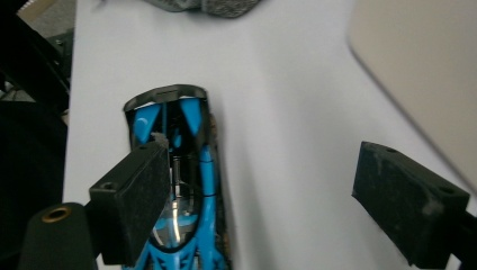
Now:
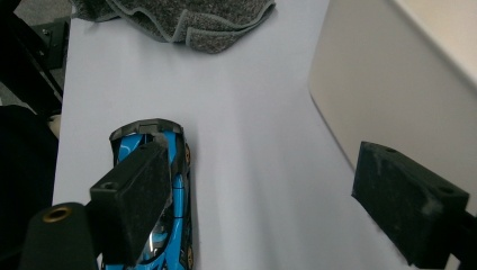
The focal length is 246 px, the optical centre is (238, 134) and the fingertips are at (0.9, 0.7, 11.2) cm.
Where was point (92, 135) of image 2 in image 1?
[103, 114]
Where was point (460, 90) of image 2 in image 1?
out of view
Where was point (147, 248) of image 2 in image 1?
[172, 235]
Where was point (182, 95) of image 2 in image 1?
[202, 63]
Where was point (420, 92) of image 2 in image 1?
out of view
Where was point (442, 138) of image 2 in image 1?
out of view
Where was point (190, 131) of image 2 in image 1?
[215, 98]
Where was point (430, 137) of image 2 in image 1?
out of view
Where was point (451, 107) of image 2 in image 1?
out of view
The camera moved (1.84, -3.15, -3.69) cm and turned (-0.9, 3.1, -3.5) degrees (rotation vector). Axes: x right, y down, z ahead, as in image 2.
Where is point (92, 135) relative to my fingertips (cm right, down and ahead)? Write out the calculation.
Same point in image 1: (103, 114)
Lens distortion: small
With the camera's turn undone = (103, 114) rotated by (0.9, -3.1, 3.5) degrees = (87, 101)
Parallax in y = 101 − 135 = -34 px
Pixels from centre = 101 − 134 = -33 px
Depth = (focal length × move down − pixels from centre × move ahead) / parallax = (246 × (-3.15) − (-33) × (-3.69)) / (-34) = (-774.9 − 121.77) / (-34) = -896.67 / (-34) = 26.4 cm
Right of the camera = (x − centre x) × depth / focal length = (92 − 238) × 26.4 / 246 = -15.7 cm
Down from the camera = (y − centre y) × depth / focal length = (135 − 134) × 26.4 / 246 = 0.1 cm
Offset = (right, down, depth) − fingertips = (-15.7, 0.1, 26.4) − (0.9, 0.7, 11.2) = (-16.6, -0.6, 15.2) cm
Between the fingers? no
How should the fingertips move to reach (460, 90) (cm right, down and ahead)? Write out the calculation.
Same point in image 1: out of view, so can't triangulate
Depth by eye ≈ 11.0 cm
Right of the camera ≈ 10.1 cm
Down from the camera ≈ -2.0 cm
Offset = (right, down, depth) − fingertips = (10.1, -2.0, 11.0) − (0.9, 0.7, 11.2) = (9.2, -2.7, -0.2) cm
Between the fingers? no
